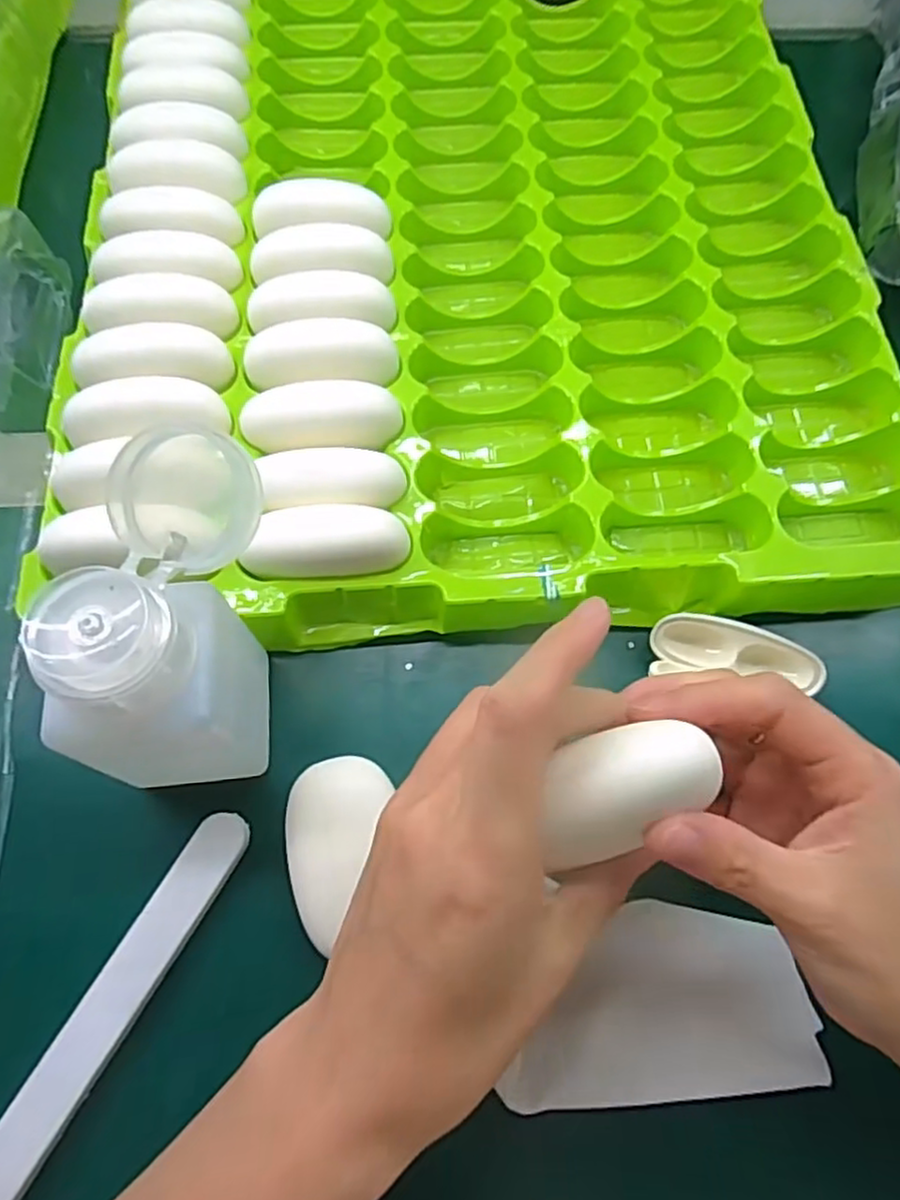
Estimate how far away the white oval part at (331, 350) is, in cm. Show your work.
Edges: (243, 357), (397, 351)
Real size ≈ 7.1 cm
Size in pixels = √((397 - 243)² + (357 - 351)²) = 154 px
Focal length ≈ 690 px
Distance from the camera = focal length × real size / size in pixels = 690 × 7.1 / 154 = 31.8 cm
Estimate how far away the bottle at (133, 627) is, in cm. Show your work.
Edges: (145, 432), (145, 788)
Real size ≈ 12.0 cm
Size in pixels = 788 - 432 = 356 px
Distance from the camera = focal length × real size / size in pixels = 690 × 12.0 / 356 = 23.3 cm
